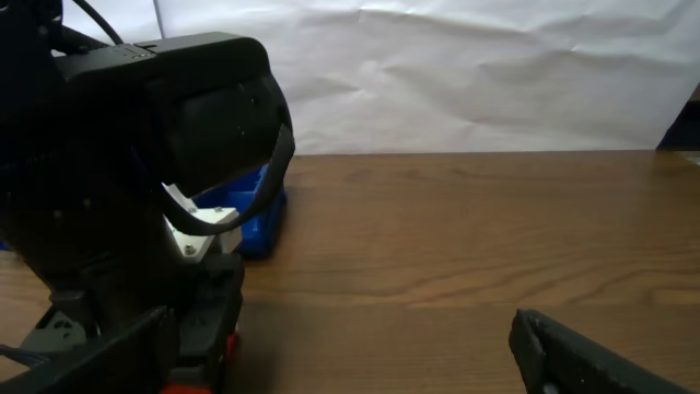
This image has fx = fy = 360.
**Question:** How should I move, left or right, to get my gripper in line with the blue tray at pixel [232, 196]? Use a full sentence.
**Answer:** In this image, the blue tray at pixel [232, 196] sits on the gripper's left.

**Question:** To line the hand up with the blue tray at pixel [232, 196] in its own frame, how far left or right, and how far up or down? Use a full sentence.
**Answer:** Aligning the claw with the blue tray at pixel [232, 196] in the gripper's frame takes 0.161 meters left and 0.148 meters down.

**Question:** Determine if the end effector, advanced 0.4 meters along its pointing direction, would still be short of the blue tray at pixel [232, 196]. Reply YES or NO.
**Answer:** NO.

